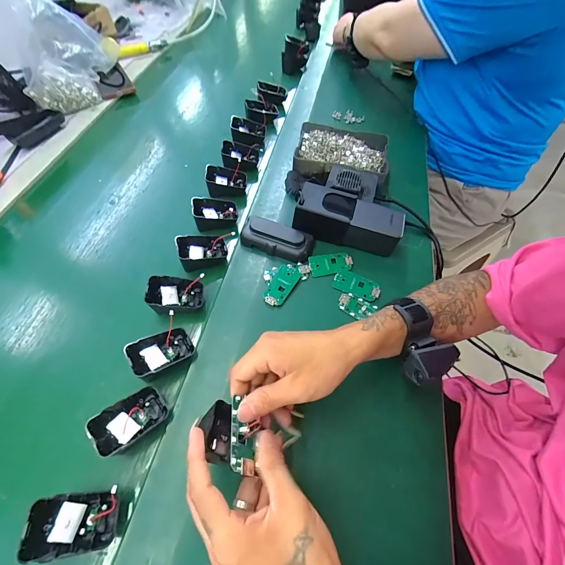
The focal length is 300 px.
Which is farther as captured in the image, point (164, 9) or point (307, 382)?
point (164, 9)

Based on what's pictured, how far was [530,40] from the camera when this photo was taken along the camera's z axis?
20.12 inches

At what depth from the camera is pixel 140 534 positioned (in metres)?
0.268

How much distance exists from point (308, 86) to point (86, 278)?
2.169 ft

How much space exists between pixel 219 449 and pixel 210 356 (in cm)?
11.8

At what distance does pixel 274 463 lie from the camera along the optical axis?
0.798 feet

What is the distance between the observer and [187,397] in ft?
1.122

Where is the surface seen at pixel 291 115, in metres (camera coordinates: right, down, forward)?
(0.020, -0.367, 0.656)

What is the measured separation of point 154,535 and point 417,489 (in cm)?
25.2

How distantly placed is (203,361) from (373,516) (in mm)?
236

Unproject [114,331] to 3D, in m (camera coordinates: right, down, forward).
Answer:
(-0.219, 0.064, 0.391)

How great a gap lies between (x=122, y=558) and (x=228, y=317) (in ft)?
0.806

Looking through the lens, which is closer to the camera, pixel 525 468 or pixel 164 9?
pixel 525 468

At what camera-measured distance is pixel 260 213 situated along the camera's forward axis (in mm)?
481

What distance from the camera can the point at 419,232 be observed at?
1.589 ft

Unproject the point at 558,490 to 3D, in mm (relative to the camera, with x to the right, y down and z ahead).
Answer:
(285, 215, 309)

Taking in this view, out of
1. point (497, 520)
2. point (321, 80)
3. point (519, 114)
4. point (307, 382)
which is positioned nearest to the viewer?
point (307, 382)

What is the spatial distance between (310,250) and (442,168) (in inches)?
16.91

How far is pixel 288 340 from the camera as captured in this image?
10.80 inches

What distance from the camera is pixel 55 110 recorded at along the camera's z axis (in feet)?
2.091

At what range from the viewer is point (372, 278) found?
1.407 ft

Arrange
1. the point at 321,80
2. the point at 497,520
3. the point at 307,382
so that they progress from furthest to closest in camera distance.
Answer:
the point at 321,80
the point at 497,520
the point at 307,382

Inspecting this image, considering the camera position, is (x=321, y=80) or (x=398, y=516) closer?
(x=398, y=516)
